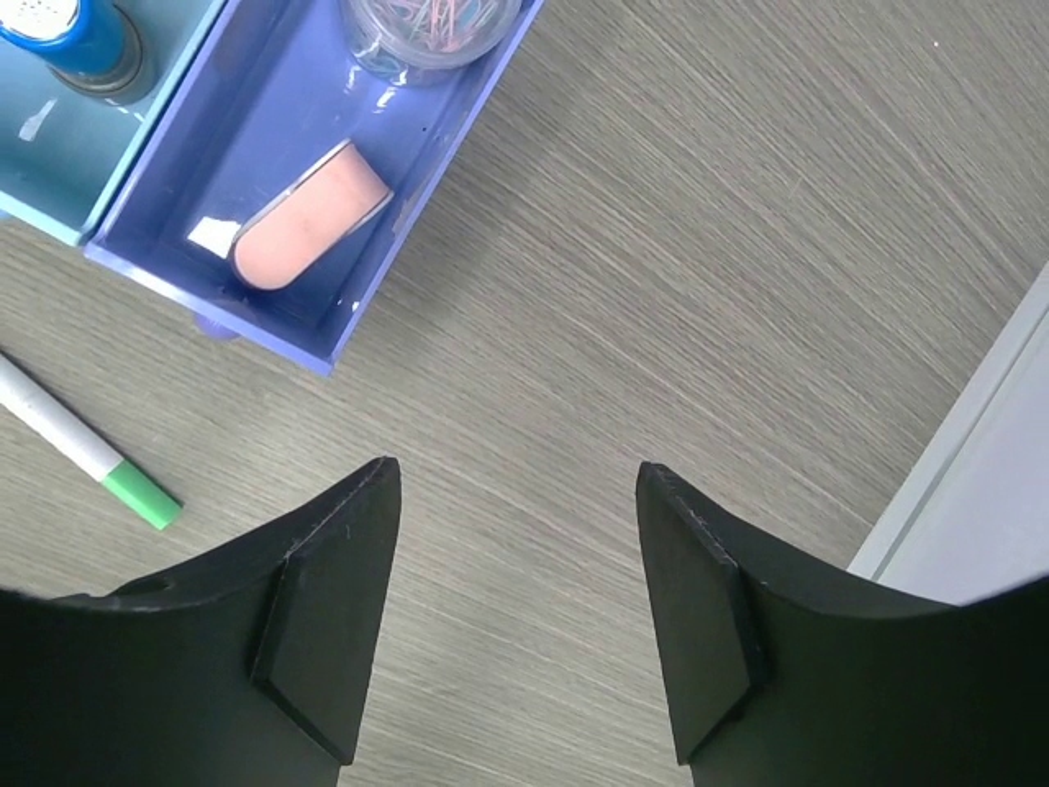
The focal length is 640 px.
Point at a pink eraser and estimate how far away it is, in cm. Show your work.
Pixel: (340, 192)
Opposite edges: (241, 276), (369, 168)
Size in pixels = √((369 - 241)² + (276 - 168)²) = 167 px
Real size ≈ 6.0 cm
Distance = focal length × real size / size in pixels = 640 × 6.0 / 167 = 23.0 cm
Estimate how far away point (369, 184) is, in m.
0.23
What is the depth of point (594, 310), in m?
0.31
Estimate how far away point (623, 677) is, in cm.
35.9
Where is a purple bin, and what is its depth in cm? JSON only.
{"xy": [274, 90], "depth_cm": 24.8}
